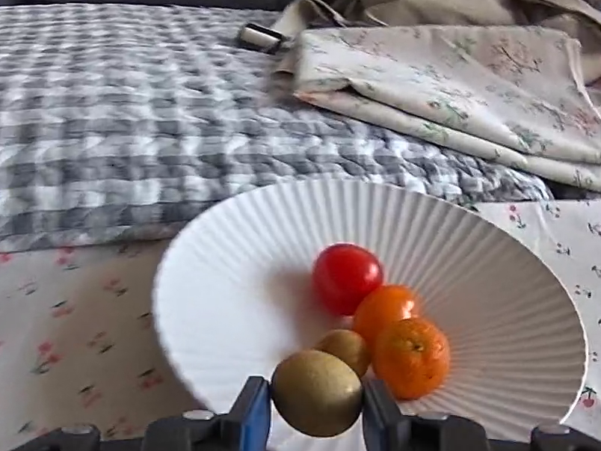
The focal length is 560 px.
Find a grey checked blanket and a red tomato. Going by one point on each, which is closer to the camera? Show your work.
Grey checked blanket: at (26, 132), depth ~ 33.2 cm
Red tomato: at (345, 277), depth ~ 29.6 cm
Compare the depths: 29.6 < 33.2
Closer to the camera: red tomato
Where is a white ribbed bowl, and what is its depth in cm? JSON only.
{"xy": [250, 244], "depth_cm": 31.5}
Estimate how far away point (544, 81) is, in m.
0.536
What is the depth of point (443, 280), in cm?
32.6
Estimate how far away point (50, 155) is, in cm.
32.8
